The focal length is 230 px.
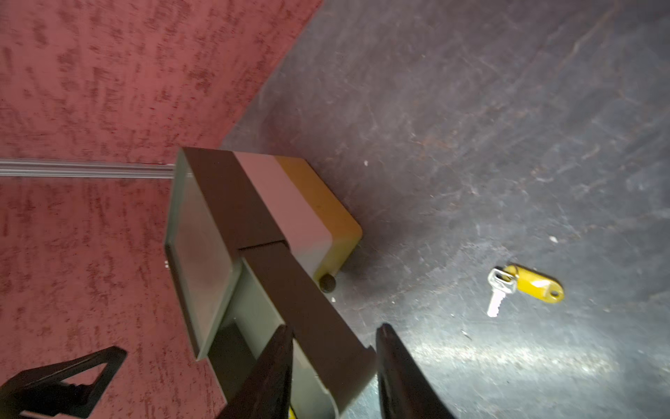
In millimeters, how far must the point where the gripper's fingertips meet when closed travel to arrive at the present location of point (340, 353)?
116

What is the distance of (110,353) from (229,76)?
0.518m

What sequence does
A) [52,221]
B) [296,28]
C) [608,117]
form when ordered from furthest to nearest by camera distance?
[52,221], [296,28], [608,117]

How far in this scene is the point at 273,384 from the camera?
7.1 centimetres

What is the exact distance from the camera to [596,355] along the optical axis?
21.3 cm

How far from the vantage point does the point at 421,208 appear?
314 mm

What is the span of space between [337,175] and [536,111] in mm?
265

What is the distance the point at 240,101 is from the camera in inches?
24.60

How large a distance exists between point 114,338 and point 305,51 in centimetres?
82.3

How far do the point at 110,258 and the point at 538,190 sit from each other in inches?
37.42

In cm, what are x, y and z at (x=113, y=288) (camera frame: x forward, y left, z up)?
(65.2, 60.4, -21.7)

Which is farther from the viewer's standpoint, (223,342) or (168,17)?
(168,17)

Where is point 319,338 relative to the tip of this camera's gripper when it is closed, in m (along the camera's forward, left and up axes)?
(0.100, 0.010, -0.053)

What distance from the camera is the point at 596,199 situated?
0.678 feet

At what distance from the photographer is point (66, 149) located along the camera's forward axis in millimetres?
603

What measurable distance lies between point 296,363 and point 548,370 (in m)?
0.265

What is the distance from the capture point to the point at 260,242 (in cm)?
25.5

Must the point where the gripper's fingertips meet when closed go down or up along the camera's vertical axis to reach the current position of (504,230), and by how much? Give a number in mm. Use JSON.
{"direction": "up", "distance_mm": 25}

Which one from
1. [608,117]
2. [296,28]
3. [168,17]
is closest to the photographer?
[608,117]

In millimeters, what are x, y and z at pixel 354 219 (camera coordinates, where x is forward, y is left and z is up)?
(389, -38, -22)

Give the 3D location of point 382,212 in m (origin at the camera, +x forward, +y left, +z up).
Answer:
(0.355, -0.078, -0.011)

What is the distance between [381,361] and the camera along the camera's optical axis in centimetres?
8.5

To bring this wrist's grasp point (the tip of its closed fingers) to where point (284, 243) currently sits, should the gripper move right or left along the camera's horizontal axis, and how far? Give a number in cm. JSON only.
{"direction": "left", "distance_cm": 5.5}

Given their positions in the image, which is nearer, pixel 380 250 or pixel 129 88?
pixel 380 250

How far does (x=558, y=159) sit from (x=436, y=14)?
8.18 inches

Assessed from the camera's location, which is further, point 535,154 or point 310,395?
point 310,395

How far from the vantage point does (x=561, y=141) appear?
0.220 meters
